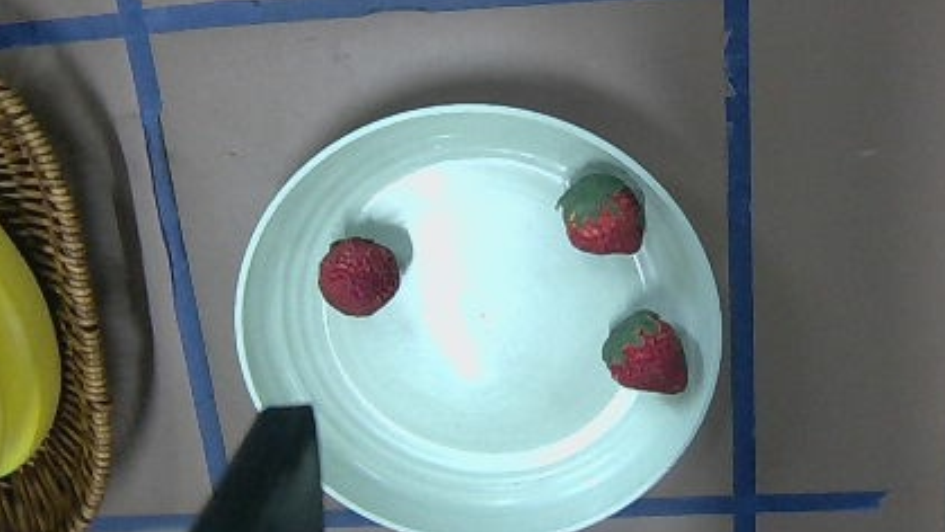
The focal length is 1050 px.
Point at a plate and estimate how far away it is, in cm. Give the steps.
Location: (477, 422)
Edge pixels: (335, 142), (628, 503)
Size in the image = sqrt((628 - 335)^2 + (503 - 142)^2) = 465 px
Physical size: about 19.3 cm
Distance = focal length * physical size / size in the image = 1050 * 19.3 / 465 = 43.6 cm
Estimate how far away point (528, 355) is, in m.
0.447
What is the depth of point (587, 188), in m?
0.409
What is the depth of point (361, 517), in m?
0.483
